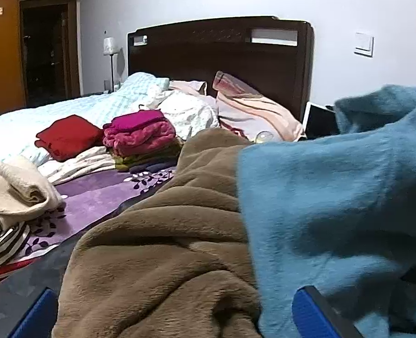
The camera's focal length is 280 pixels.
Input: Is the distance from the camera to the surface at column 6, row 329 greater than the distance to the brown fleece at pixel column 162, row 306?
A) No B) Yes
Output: A
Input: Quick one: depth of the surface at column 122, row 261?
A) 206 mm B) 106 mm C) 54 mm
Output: A
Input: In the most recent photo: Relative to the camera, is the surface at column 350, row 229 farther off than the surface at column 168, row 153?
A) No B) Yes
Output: A
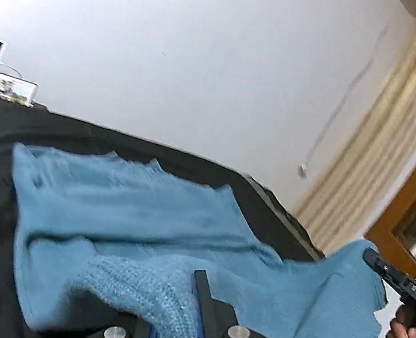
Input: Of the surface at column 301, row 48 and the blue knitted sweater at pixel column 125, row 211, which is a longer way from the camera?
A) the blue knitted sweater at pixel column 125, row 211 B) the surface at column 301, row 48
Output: B
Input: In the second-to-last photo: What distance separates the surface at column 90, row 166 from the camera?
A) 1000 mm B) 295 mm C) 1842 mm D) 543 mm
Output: A
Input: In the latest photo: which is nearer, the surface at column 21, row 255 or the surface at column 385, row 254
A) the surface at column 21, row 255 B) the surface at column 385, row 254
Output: A
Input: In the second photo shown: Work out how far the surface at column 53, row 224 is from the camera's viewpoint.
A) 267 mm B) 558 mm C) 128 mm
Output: A
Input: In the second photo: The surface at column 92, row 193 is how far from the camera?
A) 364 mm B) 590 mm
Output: A
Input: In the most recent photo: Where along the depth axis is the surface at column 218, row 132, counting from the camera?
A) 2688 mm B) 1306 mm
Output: B
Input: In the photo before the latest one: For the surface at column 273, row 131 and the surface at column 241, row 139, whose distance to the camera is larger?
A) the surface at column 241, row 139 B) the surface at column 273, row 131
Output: B
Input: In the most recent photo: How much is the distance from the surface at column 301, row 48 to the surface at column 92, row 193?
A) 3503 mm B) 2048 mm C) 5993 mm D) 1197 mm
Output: D
